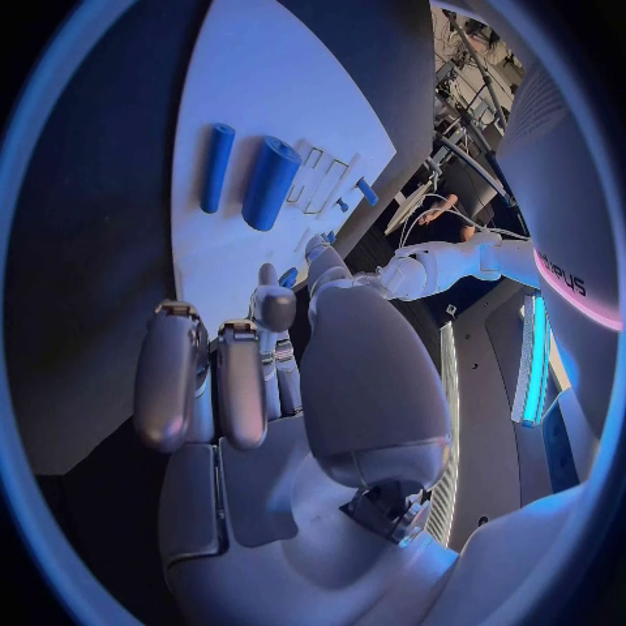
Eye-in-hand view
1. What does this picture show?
A wide-angle view past a grey robot hand shows a white table with blue cylinders and other small parts, with robot parts and cluttered equipment in the background.
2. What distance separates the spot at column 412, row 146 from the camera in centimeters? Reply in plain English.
The depth is 33.0 cm.
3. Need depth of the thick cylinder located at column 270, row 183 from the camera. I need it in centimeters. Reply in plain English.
Depth: 11.9 cm.
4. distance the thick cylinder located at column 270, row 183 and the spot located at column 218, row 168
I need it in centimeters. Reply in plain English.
The distance is about 4.3 cm.
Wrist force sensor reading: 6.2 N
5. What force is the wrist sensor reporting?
The wrist sensor is reporting a force of 6.2 N.
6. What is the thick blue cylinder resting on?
The white tabletop
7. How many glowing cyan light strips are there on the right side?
One
